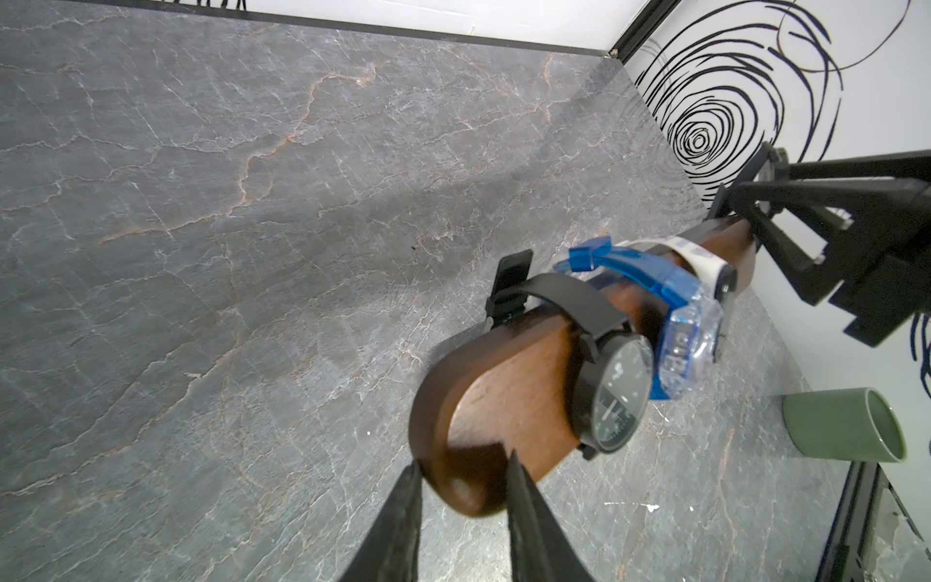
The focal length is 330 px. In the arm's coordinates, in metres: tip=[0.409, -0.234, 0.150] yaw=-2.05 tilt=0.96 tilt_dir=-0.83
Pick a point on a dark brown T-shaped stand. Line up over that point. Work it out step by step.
Dark brown T-shaped stand: pixel (489, 407)
Spot straight below the gripper: (463, 478)
Error right in the image ≈ 0.001 m
Error up in the image ≈ 0.017 m
Image right, in the arm's axes = (cos(yaw), sin(yaw)) = (cos(-2.05), sin(-2.05)) = (-0.461, -0.887)
Image up, in the arm's axes = (-sin(yaw), cos(yaw)) = (0.887, -0.461)
Move = error right × image right + error up × image up = 0.001 × (-0.461, -0.887) + 0.017 × (0.887, -0.461) = (0.015, -0.009) m
Goal = tip + move = (0.409, -0.234) + (0.015, -0.009) = (0.424, -0.243) m
Distance to move = √(0.015² + (-0.009)²) = 0.017 m
Lined up to begin with (within 0.02 m)? 0.017 < 0.02, so yes
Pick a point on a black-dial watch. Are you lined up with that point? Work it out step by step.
Black-dial watch: pixel (609, 398)
Spot straight below the gripper: (463, 478)
Error right in the image ≈ 0.044 m
Error up in the image ≈ 0.022 m
Image right, in the arm's axes = (cos(yaw), sin(yaw)) = (cos(-2.05), sin(-2.05)) = (-0.461, -0.887)
Image up, in the arm's axes = (-sin(yaw), cos(yaw)) = (0.887, -0.461)
Move = error right × image right + error up × image up = 0.044 × (-0.461, -0.887) + 0.022 × (0.887, -0.461) = (-0.001, -0.049) m
Goal = tip + move = (0.409, -0.234) + (-0.001, -0.049) = (0.408, -0.283) m
Distance to move = √((-0.001)² + (-0.049)²) = 0.049 m
Lined up (within 0.02 m)? 0.049 ≥ 0.02, so no
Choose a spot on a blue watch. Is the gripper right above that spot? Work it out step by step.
Blue watch: pixel (696, 314)
Spot straight below the gripper: (463, 478)
Error right in the image ≈ 0.079 m
Error up in the image ≈ 0.050 m
Image right, in the arm's axes = (cos(yaw), sin(yaw)) = (cos(-2.05), sin(-2.05)) = (-0.461, -0.887)
Image up, in the arm's axes = (-sin(yaw), cos(yaw)) = (0.887, -0.461)
Move = error right × image right + error up × image up = 0.079 × (-0.461, -0.887) + 0.050 × (0.887, -0.461) = (0.008, -0.093) m
Goal = tip + move = (0.409, -0.234) + (0.008, -0.093) = (0.417, -0.327) m
Distance to move = √(0.008² + (-0.093)²) = 0.093 m
Lined up (within 0.02 m)? 0.093 ≥ 0.02, so no
